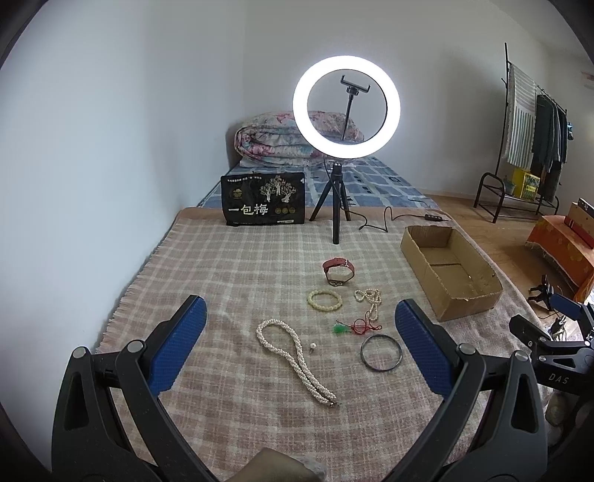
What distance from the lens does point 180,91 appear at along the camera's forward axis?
568 mm

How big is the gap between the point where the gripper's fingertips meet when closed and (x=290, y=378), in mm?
218

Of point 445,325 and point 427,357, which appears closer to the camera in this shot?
point 427,357

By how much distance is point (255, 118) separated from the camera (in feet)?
3.679

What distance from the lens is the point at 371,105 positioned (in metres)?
1.489

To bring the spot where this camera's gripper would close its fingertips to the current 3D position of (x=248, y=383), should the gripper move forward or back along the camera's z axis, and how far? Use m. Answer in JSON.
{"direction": "forward", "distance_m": 0.130}

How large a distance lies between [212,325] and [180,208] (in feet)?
1.566

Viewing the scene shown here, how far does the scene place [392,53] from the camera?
48.99 inches

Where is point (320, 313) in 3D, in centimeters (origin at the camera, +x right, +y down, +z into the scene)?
(3.8, 13.7, 37.5)

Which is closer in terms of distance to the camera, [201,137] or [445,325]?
[445,325]

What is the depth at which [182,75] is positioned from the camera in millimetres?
554

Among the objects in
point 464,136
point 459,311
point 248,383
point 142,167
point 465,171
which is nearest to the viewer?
point 248,383

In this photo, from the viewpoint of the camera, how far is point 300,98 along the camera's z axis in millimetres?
440

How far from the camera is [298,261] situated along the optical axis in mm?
499

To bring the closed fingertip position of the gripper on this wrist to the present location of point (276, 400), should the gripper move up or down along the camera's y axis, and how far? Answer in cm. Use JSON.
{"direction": "down", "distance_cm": 18.5}

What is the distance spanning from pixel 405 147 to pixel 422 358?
6.351 feet

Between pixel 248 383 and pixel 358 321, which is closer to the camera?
pixel 248 383

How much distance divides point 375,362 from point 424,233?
14.54 inches

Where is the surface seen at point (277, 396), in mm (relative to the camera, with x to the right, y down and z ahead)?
(-27, 216, 247)

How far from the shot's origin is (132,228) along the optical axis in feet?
1.398

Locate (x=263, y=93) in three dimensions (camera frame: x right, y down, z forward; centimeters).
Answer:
(-25.4, -103.1, 143.9)

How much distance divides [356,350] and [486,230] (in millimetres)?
1675

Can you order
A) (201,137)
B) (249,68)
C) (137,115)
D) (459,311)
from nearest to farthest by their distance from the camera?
(459,311) < (137,115) < (201,137) < (249,68)

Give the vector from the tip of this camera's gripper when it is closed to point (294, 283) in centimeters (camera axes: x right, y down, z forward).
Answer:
(-0.8, 6.1, 31.0)

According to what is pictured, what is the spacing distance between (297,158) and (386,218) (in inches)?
28.44

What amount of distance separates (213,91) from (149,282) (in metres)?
0.885

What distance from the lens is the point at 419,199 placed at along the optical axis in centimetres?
89.4
